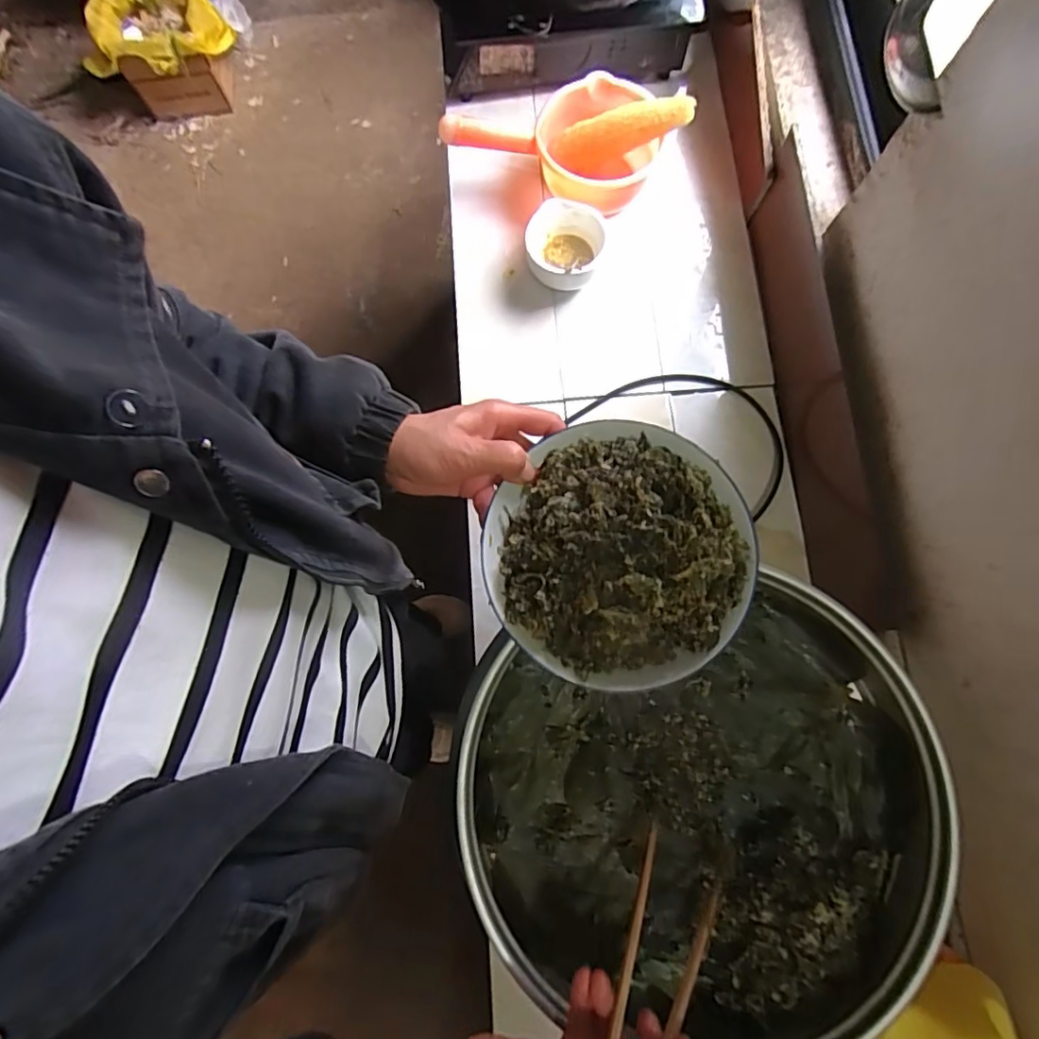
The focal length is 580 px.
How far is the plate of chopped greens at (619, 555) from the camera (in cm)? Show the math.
Endpoints: (481, 555), (758, 555)
True span: about 17.8 cm
Apparent span = 758 - 481 = 277 px
Depth = focal length * true span / apparent span = 580 * 17.8 / 277 = 37.3 cm
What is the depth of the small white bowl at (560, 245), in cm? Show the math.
Endpoints: (564, 199), (564, 292)
True span: about 12.9 cm
Apparent span = 292 - 199 = 93 px
Depth = focal length * true span / apparent span = 580 * 12.9 / 93 = 80.5 cm
